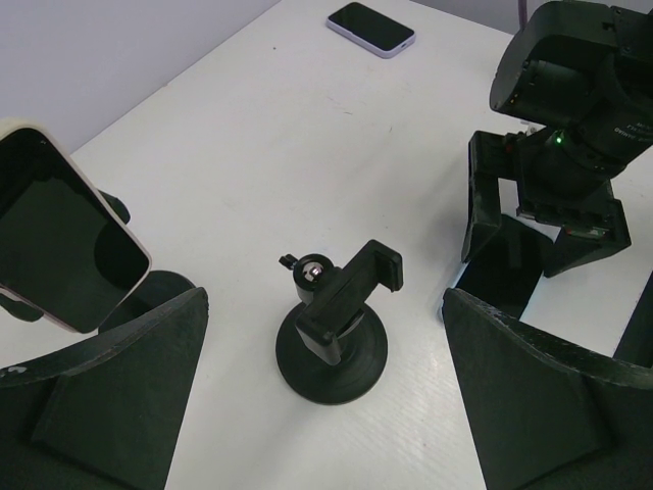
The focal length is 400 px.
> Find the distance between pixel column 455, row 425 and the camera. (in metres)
0.363 m
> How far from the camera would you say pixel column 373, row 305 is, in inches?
16.8 in
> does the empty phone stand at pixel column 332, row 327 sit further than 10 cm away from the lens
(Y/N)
Y
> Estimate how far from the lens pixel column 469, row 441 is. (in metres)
0.356 m
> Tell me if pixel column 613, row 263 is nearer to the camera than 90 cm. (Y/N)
Y
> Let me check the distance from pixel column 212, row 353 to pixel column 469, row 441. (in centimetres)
26.1 cm
